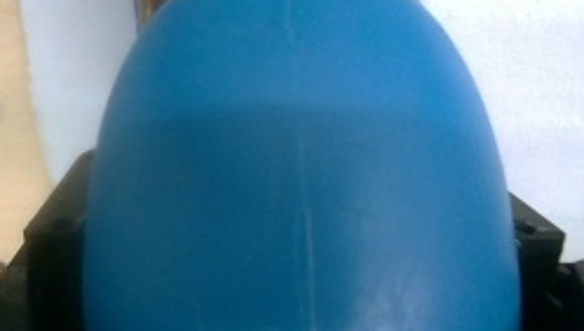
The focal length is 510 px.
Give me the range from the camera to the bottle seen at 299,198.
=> 6.4 centimetres.
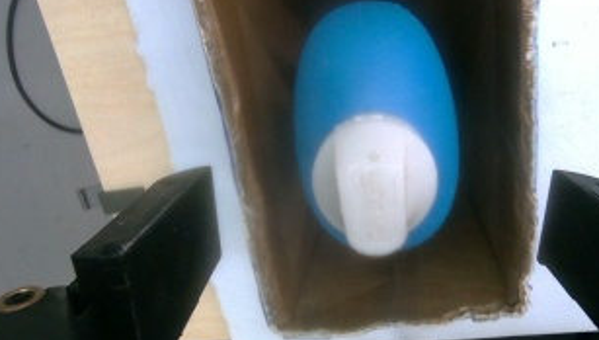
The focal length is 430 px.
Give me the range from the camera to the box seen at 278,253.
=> 16.7 centimetres.
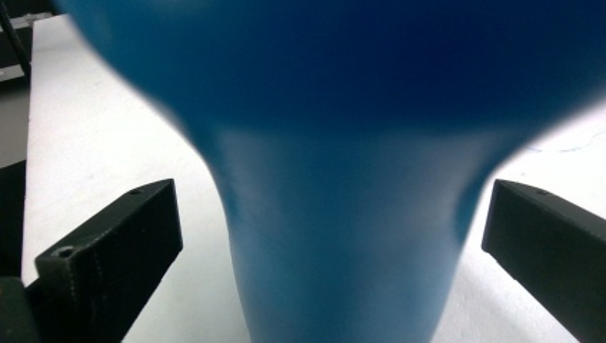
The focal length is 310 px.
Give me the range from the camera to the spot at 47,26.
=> 44.5 centimetres.
